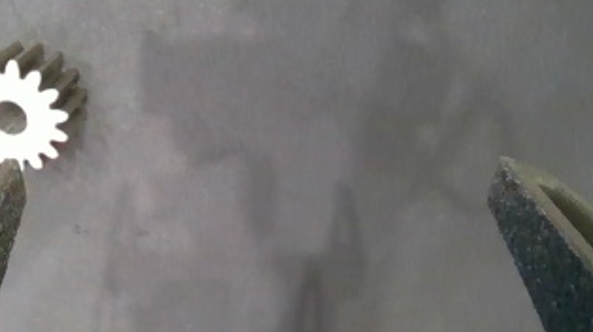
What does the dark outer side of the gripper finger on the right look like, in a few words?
Rough and speckled

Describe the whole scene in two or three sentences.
A gear with a bright white face sits at the left edge of a plain grey surface. Two dark gripper fingers reach in from the left and right edges. Blurry shadows or reflections spread across the surface between them.

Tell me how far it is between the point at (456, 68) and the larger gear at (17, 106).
About 7.3 inches

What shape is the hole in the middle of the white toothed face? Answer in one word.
Round

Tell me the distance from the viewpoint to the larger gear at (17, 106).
About 10.0 inches

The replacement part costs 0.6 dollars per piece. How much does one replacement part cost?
One replacement part costs 0.6 dollars.

